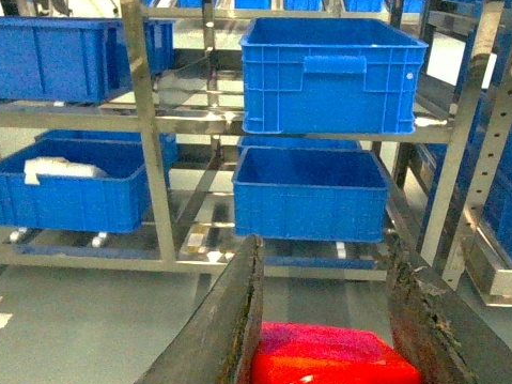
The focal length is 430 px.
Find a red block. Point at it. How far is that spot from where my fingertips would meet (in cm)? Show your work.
Where the fingertips would meet: pixel (318, 257), depth ~ 10.1 cm
Red block: pixel (328, 370), depth ~ 7.7 cm
Forward = object depth - fingertip depth = 7.7 - 10.1 = -2.4 cm
Right of the fingertips ~ 0.0 cm
Down from the fingertips ~ 1.5 cm
Distance = sqrt(forward**2 + right**2 + down**2) = sqrt((-2.4)**2 + 0.0**2 + 1.5**2) = 2.8 cm
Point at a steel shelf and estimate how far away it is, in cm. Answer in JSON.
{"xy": [139, 86], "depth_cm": 85.8}
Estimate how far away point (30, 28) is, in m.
0.88
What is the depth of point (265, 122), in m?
0.77
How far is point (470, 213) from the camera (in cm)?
104.9
